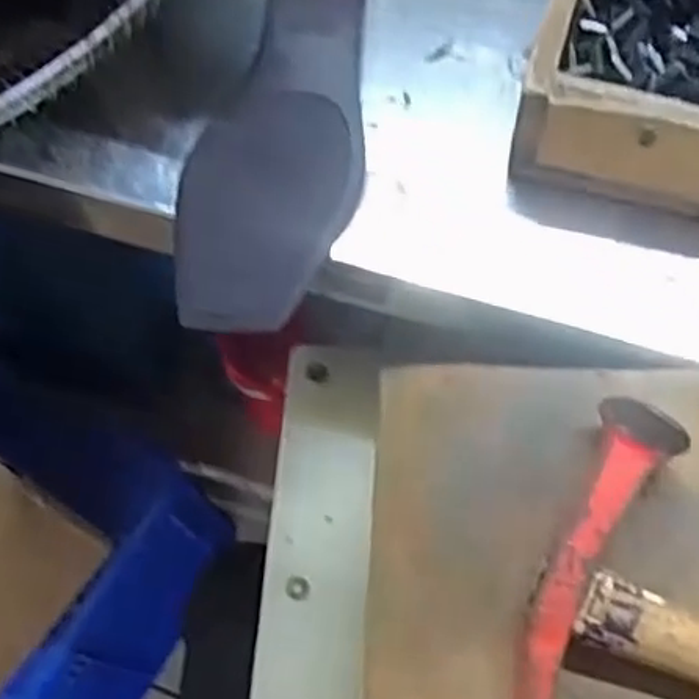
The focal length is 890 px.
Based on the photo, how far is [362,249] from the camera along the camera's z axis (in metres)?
0.445

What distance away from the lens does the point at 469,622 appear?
33.9 centimetres

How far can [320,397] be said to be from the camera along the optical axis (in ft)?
1.739

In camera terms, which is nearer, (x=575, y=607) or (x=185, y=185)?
(x=575, y=607)

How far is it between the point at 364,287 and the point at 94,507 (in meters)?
0.586

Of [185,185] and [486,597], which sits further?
[185,185]

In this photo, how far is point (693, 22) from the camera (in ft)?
1.434

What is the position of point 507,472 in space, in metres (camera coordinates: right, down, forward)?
(0.064, 0.050, 0.358)

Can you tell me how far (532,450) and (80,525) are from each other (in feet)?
1.865

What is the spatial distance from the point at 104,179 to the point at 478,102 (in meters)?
0.196

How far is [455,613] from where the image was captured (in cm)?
34.0

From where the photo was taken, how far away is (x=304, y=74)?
465 millimetres

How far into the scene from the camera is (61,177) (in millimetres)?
460

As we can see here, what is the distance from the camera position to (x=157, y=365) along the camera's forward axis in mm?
943

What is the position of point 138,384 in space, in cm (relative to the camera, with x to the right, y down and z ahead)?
(-21.5, 3.7, 93.5)

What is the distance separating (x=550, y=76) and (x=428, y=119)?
8.7 centimetres

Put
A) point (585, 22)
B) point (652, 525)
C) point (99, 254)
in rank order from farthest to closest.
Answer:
point (99, 254) > point (585, 22) > point (652, 525)

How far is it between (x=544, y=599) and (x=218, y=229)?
237mm

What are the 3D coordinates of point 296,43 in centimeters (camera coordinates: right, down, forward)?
(-2.6, -15.7, 46.8)

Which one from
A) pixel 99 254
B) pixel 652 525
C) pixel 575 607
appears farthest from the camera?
pixel 99 254

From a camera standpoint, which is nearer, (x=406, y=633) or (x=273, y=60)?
(x=406, y=633)

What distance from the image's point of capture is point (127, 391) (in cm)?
93.4

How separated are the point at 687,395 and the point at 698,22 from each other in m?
0.196
